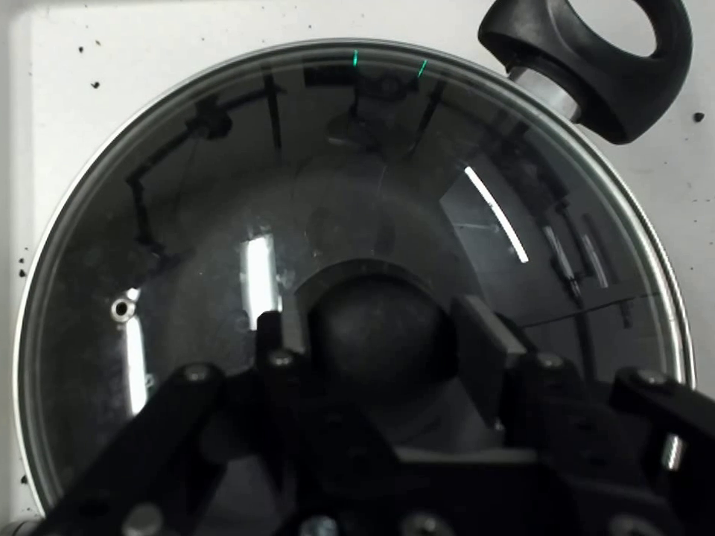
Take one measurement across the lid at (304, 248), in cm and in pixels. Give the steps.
Actual size ≈ 22.5 cm
Endpoints: (23, 305), (621, 184)
Size in pixels = √((621 − 23)² + (305 − 184)²) = 610 px
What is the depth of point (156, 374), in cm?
21.0
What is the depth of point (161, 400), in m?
0.109
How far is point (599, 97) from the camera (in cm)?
22.0
